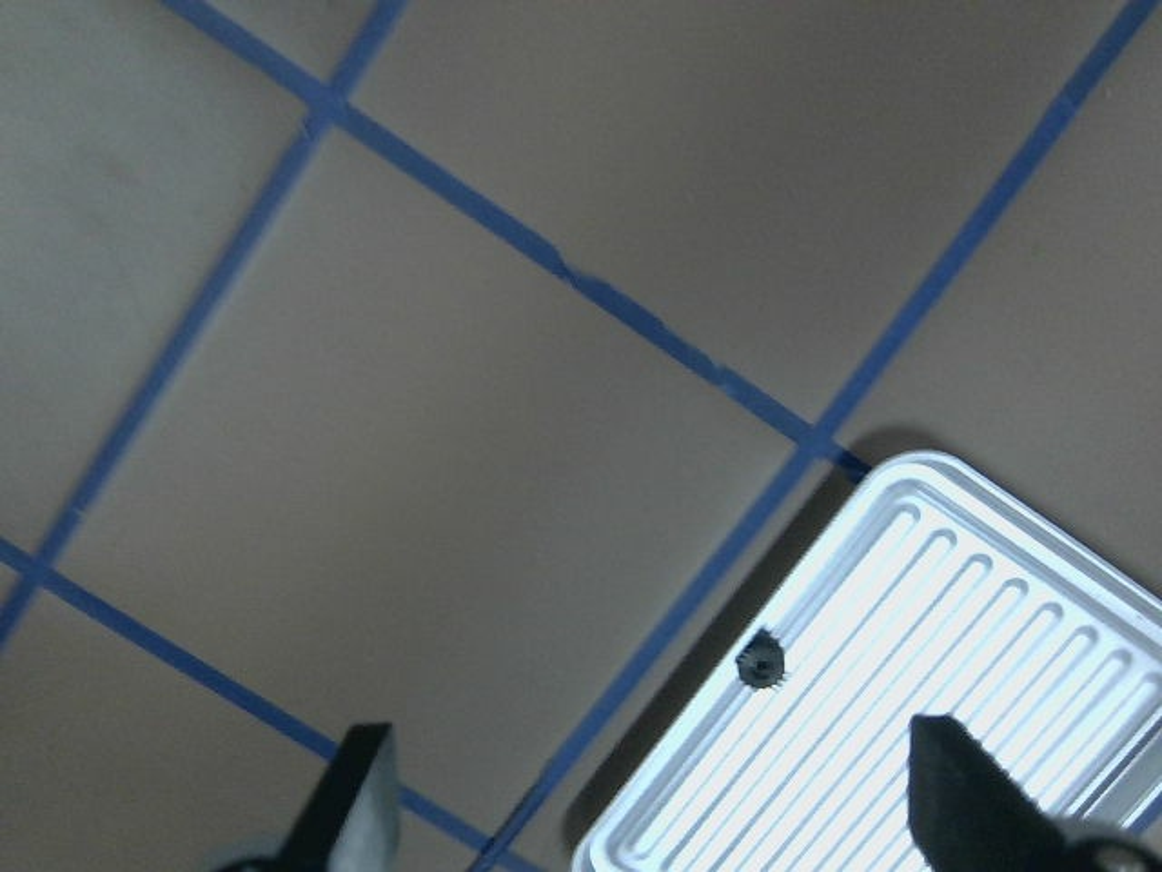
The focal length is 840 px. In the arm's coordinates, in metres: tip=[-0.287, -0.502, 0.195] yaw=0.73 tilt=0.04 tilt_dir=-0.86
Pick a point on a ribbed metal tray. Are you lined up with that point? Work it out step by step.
Ribbed metal tray: pixel (937, 600)
Where the gripper would land: (613, 499)
Offset right in the picture ≈ 0.139 m
Offset up in the picture ≈ -0.048 m
Picture right, in the arm's axes = (cos(yaw), sin(yaw)) = (cos(0.73), sin(0.73)) = (0.745, 0.667)
Picture up, in the arm's axes = (-sin(yaw), cos(yaw)) = (-0.667, 0.745)
Move = offset right * picture right + offset up * picture up = 0.139 * (0.745, 0.667) + (-0.048) * (-0.667, 0.745) = (0.136, 0.057) m
New position = tip + move = (-0.287, -0.502) + (0.136, 0.057) = (-0.151, -0.445) m
Length of the move = sqrt(0.136^2 + 0.057^2) = 0.147 m
Lined up (within 0.02 m)? 0.147 >= 0.02, so no
